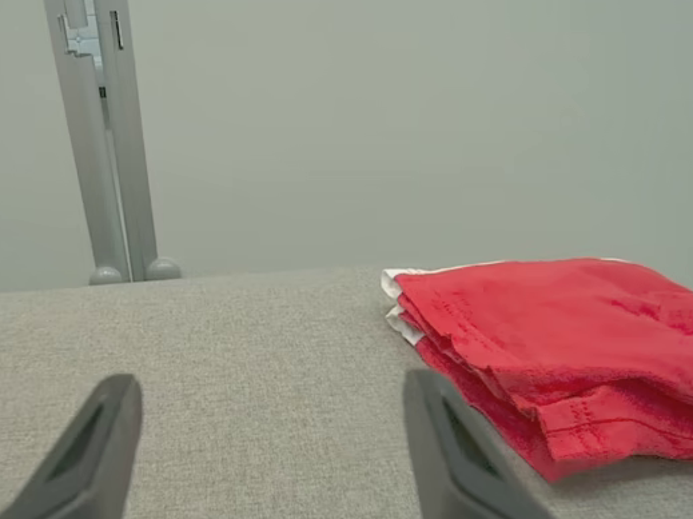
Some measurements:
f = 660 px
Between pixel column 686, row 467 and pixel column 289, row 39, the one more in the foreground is pixel column 686, row 467.
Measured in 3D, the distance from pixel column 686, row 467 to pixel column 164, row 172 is 57.8 cm.
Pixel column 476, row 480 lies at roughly 8.3 cm from the camera.
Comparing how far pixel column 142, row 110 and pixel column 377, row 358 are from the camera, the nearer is pixel column 377, row 358.
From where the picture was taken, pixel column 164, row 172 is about 71.6 cm away.
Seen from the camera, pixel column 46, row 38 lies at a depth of 62.8 cm.
